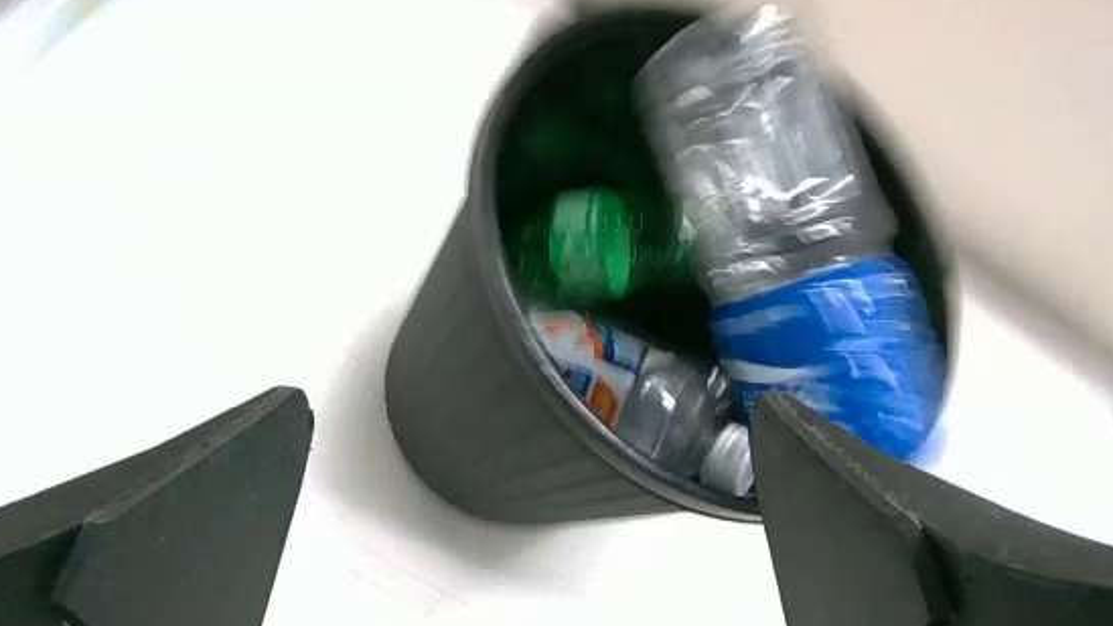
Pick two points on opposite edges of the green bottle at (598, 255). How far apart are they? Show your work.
True size ≈ 5.9 cm
Edge pixels: (586, 190), (607, 299)
Size in pixels = √((607 − 586)² + (299 − 190)²) = 111 px
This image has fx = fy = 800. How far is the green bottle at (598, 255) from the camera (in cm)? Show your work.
Depth = focal length × true size / size in pixels = 800 × 5.9 / 111 = 42.5 cm
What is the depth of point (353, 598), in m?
0.468
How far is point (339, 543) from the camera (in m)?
0.475
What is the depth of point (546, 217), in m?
0.430
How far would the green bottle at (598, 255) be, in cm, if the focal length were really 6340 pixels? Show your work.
Depth = focal length × true size / size in pixels = 6340 × 5.9 / 111 = 337.0 cm
